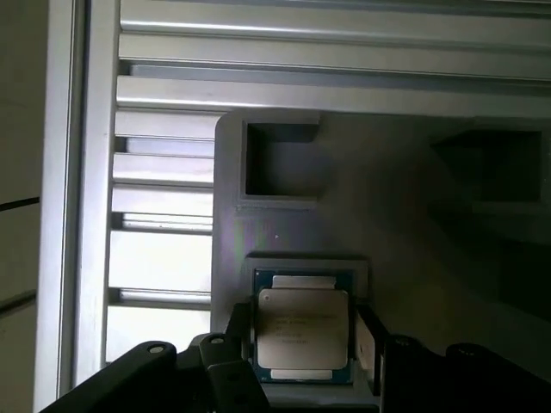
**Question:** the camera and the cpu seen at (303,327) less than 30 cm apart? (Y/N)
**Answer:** Y

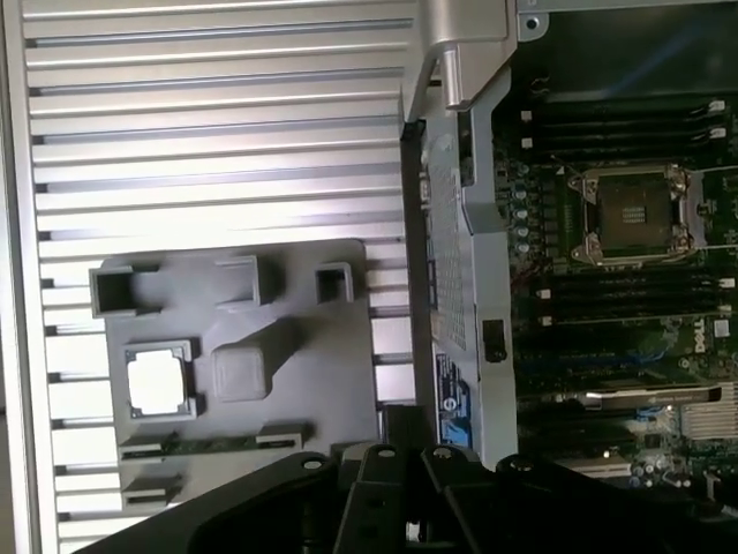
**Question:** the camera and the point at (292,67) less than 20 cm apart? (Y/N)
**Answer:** N

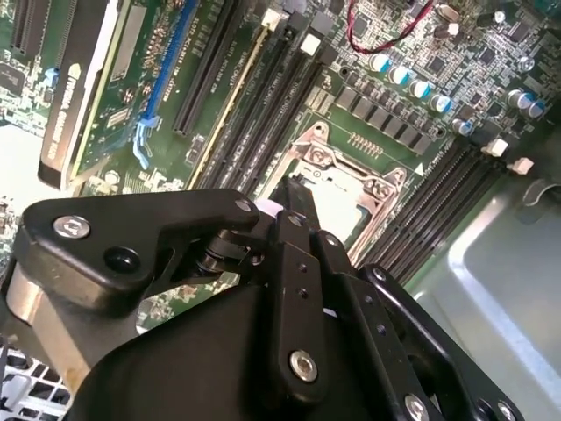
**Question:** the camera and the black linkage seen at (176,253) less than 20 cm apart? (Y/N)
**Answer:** Y

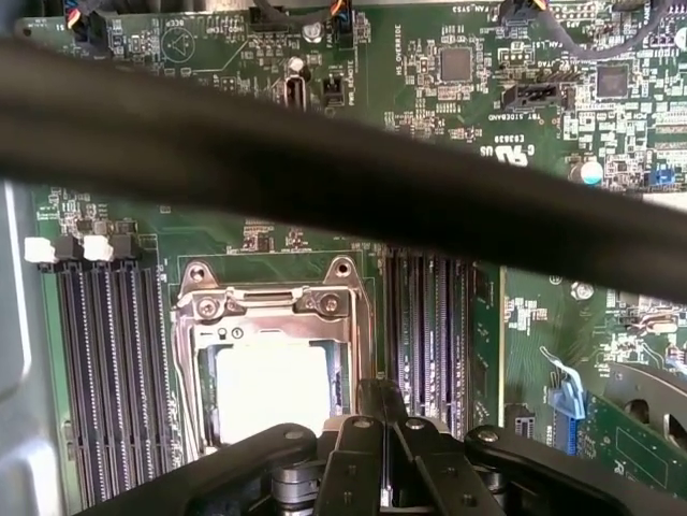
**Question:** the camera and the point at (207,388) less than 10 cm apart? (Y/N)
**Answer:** N

